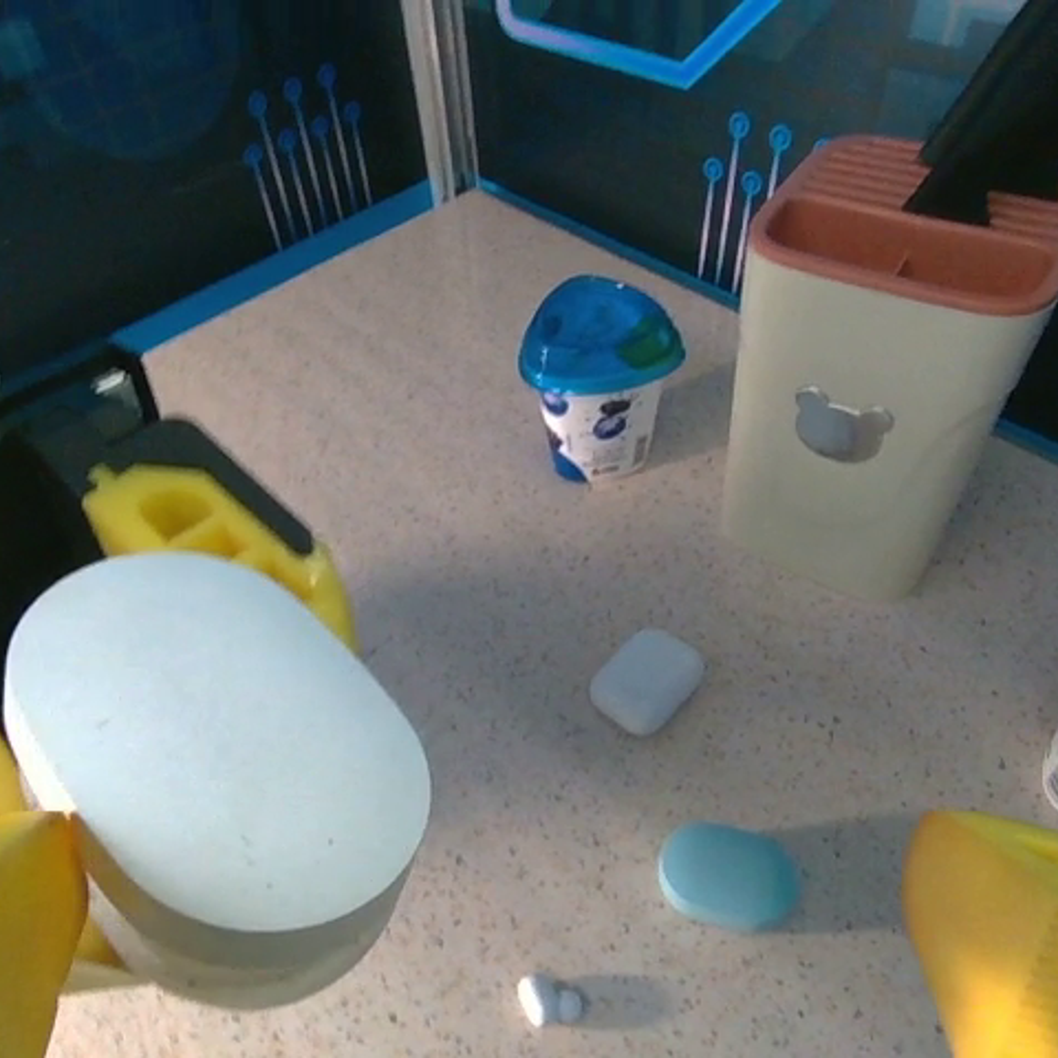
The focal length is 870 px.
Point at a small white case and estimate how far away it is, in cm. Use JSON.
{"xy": [649, 679], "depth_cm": 45.3}
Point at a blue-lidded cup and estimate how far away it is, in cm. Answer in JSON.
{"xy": [600, 375], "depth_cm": 50.2}
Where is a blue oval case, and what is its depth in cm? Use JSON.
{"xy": [728, 876], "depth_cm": 37.5}
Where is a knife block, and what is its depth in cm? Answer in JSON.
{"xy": [909, 364], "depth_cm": 37.5}
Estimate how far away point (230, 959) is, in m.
0.10
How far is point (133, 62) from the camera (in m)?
0.68
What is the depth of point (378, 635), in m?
0.51
